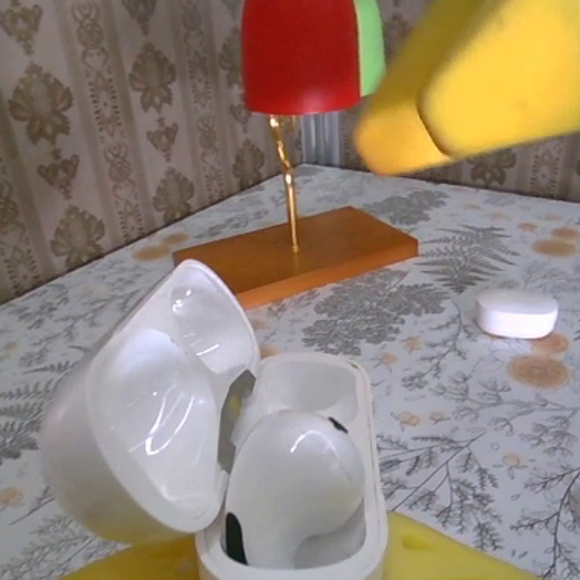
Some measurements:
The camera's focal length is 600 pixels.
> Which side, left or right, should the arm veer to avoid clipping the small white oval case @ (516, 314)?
left
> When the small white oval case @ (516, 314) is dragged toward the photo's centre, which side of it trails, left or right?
right
